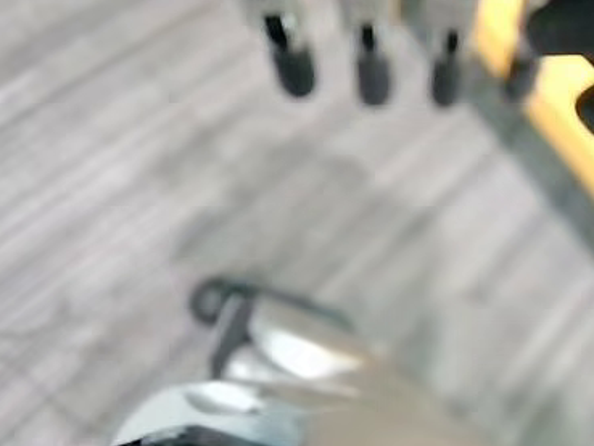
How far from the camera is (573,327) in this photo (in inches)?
22.61

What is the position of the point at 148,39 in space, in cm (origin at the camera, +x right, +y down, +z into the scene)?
(-16.0, -20.3, 56.9)

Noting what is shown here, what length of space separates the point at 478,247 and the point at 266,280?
0.259 meters

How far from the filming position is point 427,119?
1.952 feet

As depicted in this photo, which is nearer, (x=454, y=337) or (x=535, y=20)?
(x=535, y=20)

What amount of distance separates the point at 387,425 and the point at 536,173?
527mm

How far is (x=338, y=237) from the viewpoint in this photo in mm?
563

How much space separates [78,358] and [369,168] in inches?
13.85

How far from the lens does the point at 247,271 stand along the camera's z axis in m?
0.548

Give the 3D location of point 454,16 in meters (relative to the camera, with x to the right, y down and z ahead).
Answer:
(0.048, -0.063, 0.141)

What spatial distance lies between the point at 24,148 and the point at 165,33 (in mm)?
185

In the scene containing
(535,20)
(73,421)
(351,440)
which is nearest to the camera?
(535,20)

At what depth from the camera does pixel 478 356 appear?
55.9cm

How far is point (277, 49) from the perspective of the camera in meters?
0.160

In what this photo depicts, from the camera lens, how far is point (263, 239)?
1.821 ft

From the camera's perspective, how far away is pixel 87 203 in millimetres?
543

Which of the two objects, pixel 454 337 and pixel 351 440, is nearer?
pixel 351 440

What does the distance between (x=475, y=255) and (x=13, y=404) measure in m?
0.490

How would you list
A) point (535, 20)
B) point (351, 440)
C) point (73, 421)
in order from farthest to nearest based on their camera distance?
point (73, 421) > point (351, 440) > point (535, 20)

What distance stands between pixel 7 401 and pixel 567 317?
601 mm

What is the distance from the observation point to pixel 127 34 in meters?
0.568

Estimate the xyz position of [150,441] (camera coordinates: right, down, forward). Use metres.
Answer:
(-0.052, 0.080, 0.198)
